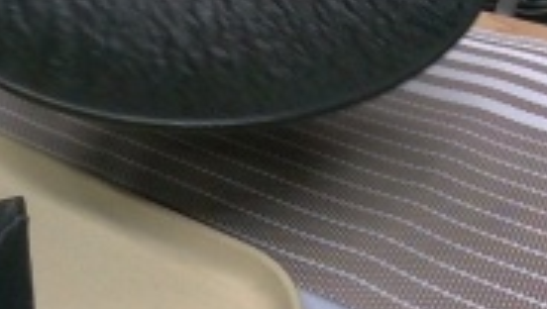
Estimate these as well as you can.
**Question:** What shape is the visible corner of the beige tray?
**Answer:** The corner is rounded.

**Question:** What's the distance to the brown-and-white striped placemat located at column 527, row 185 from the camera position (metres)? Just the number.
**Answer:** 0.269

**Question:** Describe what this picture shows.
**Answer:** A dark, textured object with a curved edge is above a brown-and-white striped woven mat, with a beige tray at the lower left and part of a black object at the left edge.

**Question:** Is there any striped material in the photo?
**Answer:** Yes, there is.

